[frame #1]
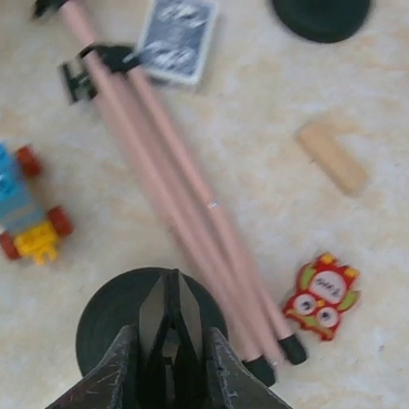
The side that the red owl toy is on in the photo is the right.
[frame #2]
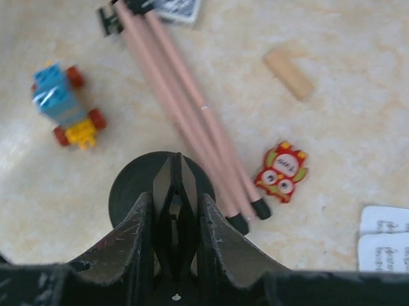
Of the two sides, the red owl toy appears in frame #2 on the right.
